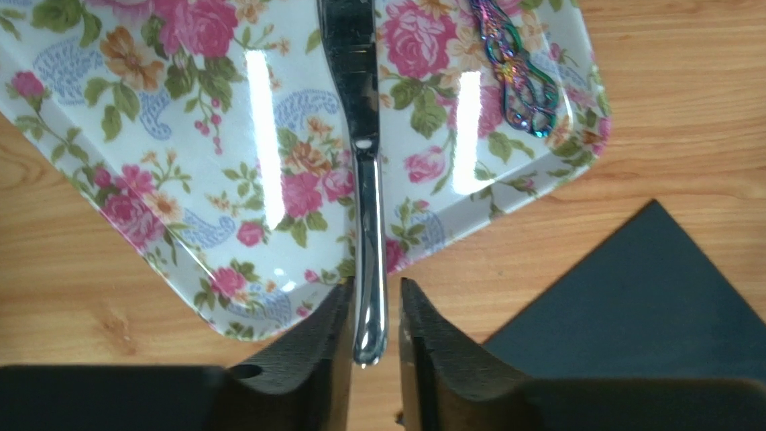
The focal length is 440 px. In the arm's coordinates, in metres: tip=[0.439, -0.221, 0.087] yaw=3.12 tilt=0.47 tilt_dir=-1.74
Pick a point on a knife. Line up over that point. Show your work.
Knife: at (351, 8)
Spot straight below the gripper: (370, 224)
Error right in the image ≈ -0.007 m
Error up in the image ≈ 0.090 m
Image right, in the arm's axes = (cos(yaw), sin(yaw)) = (cos(3.12), sin(3.12)) = (-1.000, 0.022)
Image up, in the arm's axes = (-sin(yaw), cos(yaw)) = (-0.022, -1.000)
Move = error right * image right + error up * image up = -0.007 * (-1.000, 0.022) + 0.090 * (-0.022, -1.000) = (0.005, -0.090) m
Goal = tip + move = (0.439, -0.221) + (0.005, -0.090) = (0.444, -0.311) m
Distance to move = sqrt(0.005^2 + (-0.090)^2) = 0.090 m
Lined up before the move (within 0.02 m)? 0.090 >= 0.02, so no
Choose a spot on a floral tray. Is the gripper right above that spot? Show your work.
Floral tray: at (160, 82)
Spot straight below the gripper: (370, 224)
Error right in the image ≈ -0.087 m
Error up in the image ≈ 0.062 m
Image right, in the arm's axes = (cos(yaw), sin(yaw)) = (cos(3.12), sin(3.12)) = (-1.000, 0.022)
Image up, in the arm's axes = (-sin(yaw), cos(yaw)) = (-0.022, -1.000)
Move = error right * image right + error up * image up = -0.087 * (-1.000, 0.022) + 0.062 * (-0.022, -1.000) = (0.086, -0.064) m
Goal = tip + move = (0.439, -0.221) + (0.086, -0.064) = (0.525, -0.285) m
Distance to move = sqrt(0.086^2 + (-0.064)^2) = 0.107 m
Lined up (within 0.02 m)? 0.107 >= 0.02, so no
